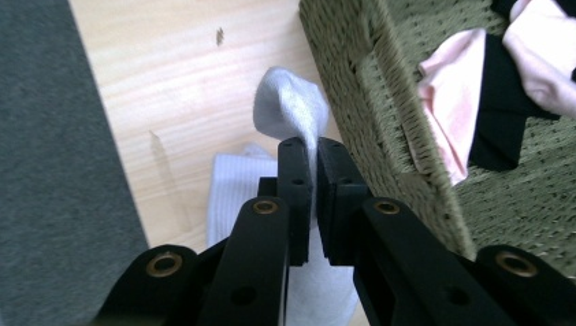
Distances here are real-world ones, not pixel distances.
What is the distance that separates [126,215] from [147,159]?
69.3 cm

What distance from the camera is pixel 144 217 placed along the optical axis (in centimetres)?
24.7

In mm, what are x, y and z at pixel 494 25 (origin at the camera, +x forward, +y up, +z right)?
(295, 138, 207)

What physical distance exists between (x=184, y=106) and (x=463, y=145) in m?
0.24

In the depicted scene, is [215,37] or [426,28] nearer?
[215,37]

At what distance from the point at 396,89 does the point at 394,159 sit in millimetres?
51

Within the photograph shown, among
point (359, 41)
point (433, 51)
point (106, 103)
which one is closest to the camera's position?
point (359, 41)

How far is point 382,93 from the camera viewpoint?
0.20m

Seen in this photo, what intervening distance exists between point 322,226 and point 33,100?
3.451ft

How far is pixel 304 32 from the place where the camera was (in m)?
0.28

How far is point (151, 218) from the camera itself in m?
0.25

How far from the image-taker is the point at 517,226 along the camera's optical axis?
280mm

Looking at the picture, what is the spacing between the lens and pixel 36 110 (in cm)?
82.8

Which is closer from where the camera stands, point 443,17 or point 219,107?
point 219,107

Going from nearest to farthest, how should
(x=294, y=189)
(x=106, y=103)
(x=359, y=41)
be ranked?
(x=294, y=189) → (x=359, y=41) → (x=106, y=103)

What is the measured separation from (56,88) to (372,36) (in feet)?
3.22

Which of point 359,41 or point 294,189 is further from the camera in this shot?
point 359,41

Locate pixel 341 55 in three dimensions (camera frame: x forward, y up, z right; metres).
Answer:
(0.220, 0.080, 0.040)

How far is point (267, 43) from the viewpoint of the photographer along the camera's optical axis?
0.27 metres

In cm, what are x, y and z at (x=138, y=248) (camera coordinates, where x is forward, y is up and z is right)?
(83.5, -24.1, -42.1)

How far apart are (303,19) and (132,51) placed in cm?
15.3

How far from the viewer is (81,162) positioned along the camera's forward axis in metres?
0.83

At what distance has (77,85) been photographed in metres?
0.85
